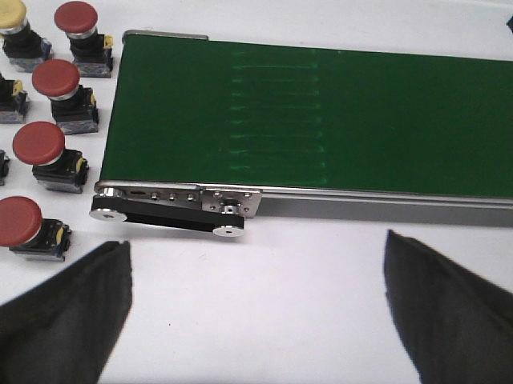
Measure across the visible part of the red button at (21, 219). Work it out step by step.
Real size ≈ 3.4 cm
Endpoints: (21, 197), (21, 243)
Size in the image = 243 − 197 = 46 px
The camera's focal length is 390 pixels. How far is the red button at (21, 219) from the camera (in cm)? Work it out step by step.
Distance = focal length × real size / size in the image = 390 × 3.4 / 46 = 28.8 cm
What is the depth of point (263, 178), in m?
0.32
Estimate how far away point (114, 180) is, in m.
0.31
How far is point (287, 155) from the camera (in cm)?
33.2
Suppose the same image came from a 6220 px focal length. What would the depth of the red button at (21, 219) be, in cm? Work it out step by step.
Distance = focal length × real size / size in the image = 6220 × 3.4 / 46 = 459.7 cm
